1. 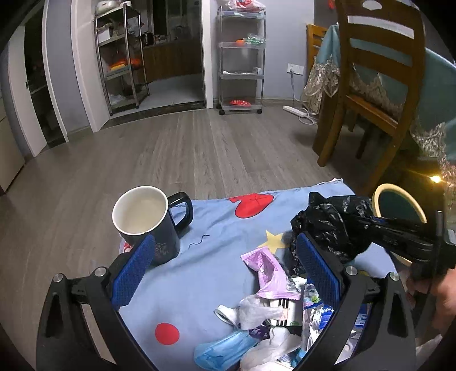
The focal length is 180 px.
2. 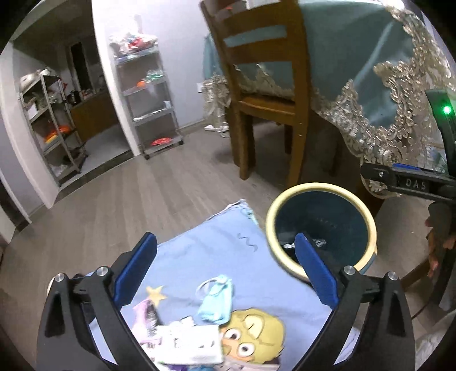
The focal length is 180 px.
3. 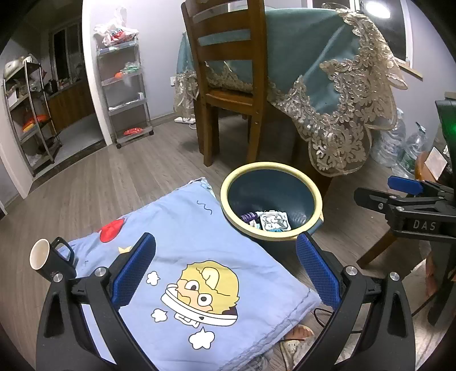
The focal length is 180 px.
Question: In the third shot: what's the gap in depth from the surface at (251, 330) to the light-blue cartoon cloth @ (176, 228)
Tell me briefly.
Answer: Around 16.8 cm, I think.

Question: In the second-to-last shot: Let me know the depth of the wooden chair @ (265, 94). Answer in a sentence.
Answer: That's 57.8 cm.

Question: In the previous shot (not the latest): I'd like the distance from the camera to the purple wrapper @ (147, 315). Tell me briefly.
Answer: Close to 22.7 cm.

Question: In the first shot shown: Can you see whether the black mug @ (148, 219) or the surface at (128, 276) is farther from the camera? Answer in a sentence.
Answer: I'd go with the black mug @ (148, 219).

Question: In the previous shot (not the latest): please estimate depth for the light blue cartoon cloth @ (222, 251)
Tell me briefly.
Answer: Roughly 34.8 cm from the viewpoint.

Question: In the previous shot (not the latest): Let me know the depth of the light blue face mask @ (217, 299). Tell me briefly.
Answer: 24.8 cm from the camera.

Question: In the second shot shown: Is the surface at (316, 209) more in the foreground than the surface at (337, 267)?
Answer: No.

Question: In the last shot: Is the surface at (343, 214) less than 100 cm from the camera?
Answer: Yes.

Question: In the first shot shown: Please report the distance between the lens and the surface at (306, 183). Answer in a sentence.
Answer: The camera is 73.6 cm from the surface at (306, 183).

